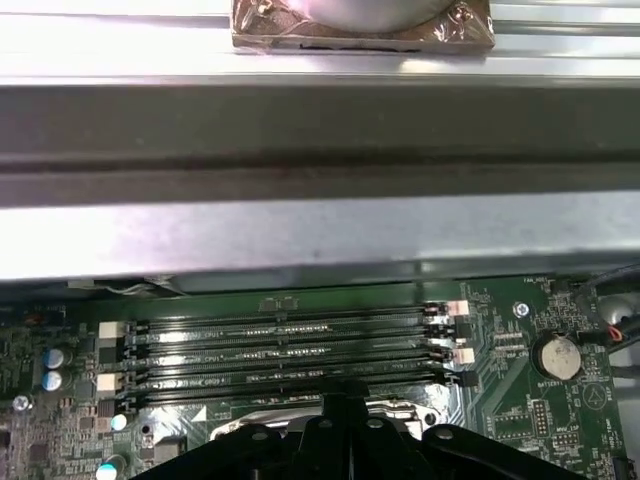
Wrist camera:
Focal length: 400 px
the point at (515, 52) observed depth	252 mm.
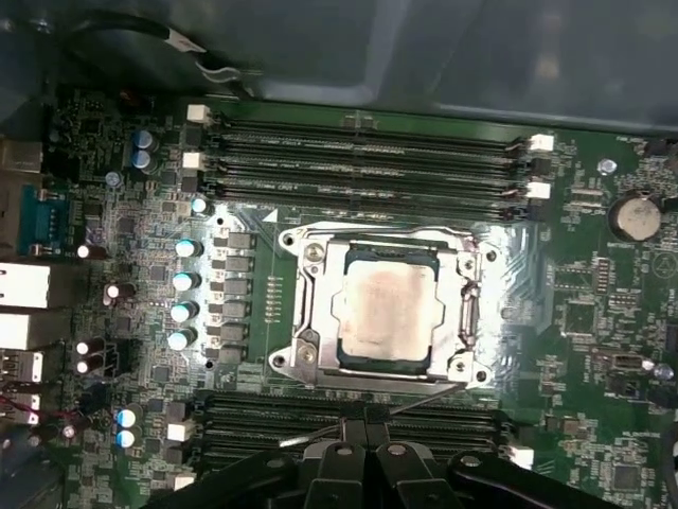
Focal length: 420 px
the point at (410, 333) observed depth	190 mm.
